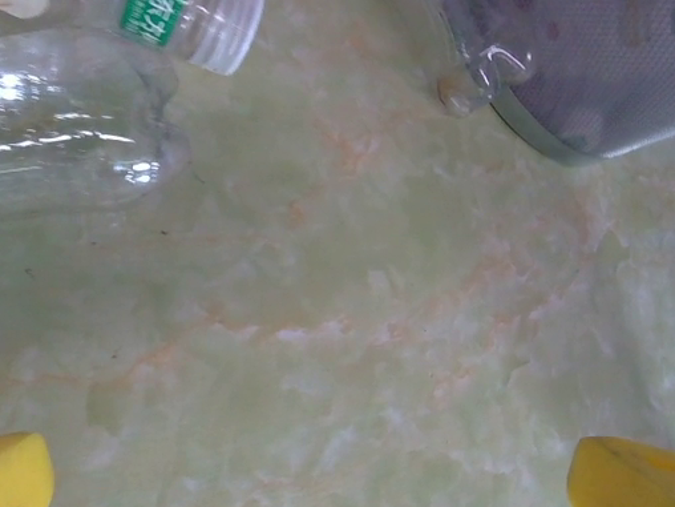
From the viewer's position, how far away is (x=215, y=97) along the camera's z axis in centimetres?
24.2

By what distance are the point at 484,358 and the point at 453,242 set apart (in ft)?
0.22

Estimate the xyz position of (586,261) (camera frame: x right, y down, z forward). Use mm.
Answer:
(176, 6, 381)

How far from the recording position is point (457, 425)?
27.8 cm

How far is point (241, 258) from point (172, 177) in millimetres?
46

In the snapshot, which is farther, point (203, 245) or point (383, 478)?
point (383, 478)

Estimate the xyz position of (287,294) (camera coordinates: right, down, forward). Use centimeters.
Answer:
(-2.3, 1.9, 23.9)

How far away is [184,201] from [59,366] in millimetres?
83

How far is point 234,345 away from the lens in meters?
0.22

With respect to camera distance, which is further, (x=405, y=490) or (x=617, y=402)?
(x=617, y=402)

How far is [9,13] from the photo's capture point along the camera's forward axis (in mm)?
198

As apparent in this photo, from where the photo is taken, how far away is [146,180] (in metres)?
0.21

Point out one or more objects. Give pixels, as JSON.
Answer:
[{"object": "clear bottle", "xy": [12, 133]}]

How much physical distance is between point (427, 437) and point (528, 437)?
77 millimetres

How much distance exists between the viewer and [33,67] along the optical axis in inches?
7.77

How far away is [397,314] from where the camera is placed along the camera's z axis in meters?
0.27

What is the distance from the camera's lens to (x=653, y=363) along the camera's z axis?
0.40 metres

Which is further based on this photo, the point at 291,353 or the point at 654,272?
the point at 654,272
